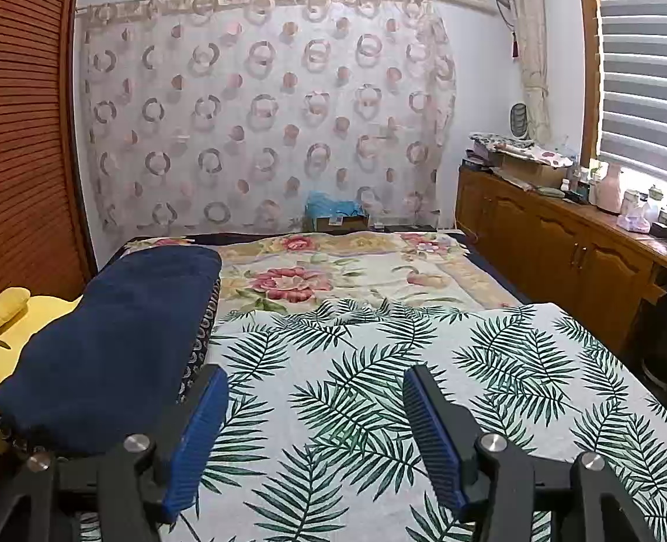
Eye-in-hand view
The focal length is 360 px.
**Question:** How far is the point at (350, 197) from me, looking through this camera?
**Answer:** 2.20 m

**Question:** In terms of depth, which comes first from the camera: the point at (475, 58) or the point at (39, 348)?
**Answer:** the point at (39, 348)

**Question:** If I'm looking through this camera, how far away is the point at (100, 70)?
**Answer:** 1.51 m

**Question:** What's the distance to the point at (517, 49) from the camera position?
**Answer:** 1.80 m

**Question:** I'd like the distance from the camera to the point at (333, 32).
**Answer:** 1.76 m

**Question:** How distant is the point at (350, 197) from the point at (531, 162)?
**Answer:** 1.11 m

**Question:** Find the depth of the point at (531, 162).
**Answer:** 1.62 m

